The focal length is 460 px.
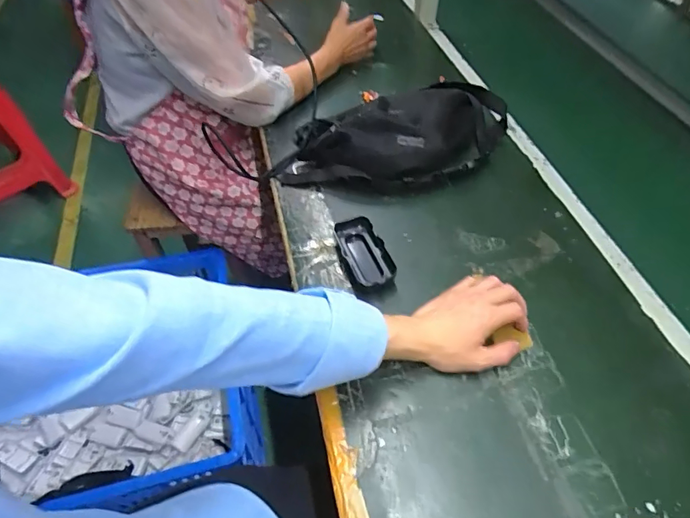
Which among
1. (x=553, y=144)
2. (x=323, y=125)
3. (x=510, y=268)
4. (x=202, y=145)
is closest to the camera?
(x=510, y=268)

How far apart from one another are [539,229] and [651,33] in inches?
39.27

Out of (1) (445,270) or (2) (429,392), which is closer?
(2) (429,392)

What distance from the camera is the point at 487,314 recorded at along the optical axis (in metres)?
0.48

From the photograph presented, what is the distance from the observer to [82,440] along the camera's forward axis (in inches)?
41.52

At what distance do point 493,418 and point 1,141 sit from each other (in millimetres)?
1605

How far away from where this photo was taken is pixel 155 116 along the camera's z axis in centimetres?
77.6

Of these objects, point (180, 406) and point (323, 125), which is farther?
point (180, 406)

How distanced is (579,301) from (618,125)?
59.0 cm

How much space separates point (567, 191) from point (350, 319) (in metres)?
0.46

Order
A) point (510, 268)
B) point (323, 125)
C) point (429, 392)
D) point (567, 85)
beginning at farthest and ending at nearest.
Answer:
point (567, 85) > point (323, 125) > point (510, 268) > point (429, 392)

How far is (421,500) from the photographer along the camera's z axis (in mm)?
421

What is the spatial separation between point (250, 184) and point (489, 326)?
0.55 m

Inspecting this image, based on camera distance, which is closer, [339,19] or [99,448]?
[339,19]

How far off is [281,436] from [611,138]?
1000mm

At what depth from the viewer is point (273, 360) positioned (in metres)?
0.38

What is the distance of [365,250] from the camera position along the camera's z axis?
0.60m

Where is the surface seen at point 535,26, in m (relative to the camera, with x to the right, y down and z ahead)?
(0.460, -0.562, 1.081)

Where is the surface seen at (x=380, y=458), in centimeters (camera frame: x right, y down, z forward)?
(3.5, 19.4, 44.6)

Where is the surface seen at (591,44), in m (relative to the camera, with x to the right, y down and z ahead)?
(0.498, -0.432, 0.892)

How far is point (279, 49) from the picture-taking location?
0.92 metres

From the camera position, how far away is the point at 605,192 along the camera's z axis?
1035 mm

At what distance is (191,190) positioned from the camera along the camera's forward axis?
2.759 ft
